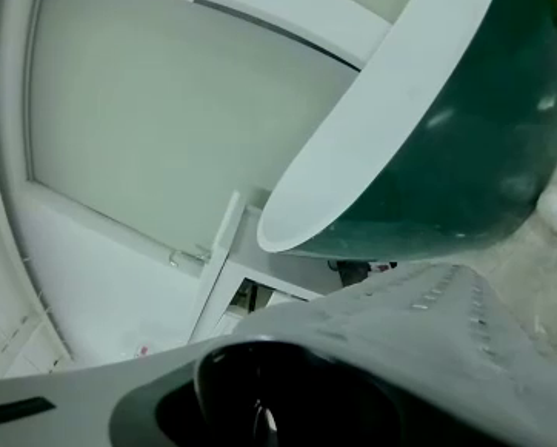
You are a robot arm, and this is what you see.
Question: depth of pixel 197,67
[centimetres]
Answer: roughly 96.6 centimetres

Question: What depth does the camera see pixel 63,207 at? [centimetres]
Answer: roughly 135.6 centimetres

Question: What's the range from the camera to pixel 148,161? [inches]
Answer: roughly 48.4 inches

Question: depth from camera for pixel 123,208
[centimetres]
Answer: roughly 142.1 centimetres

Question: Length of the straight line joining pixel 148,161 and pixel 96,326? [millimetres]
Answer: roughly 2224 millimetres

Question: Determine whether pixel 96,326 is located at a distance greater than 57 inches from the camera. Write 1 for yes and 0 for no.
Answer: 1

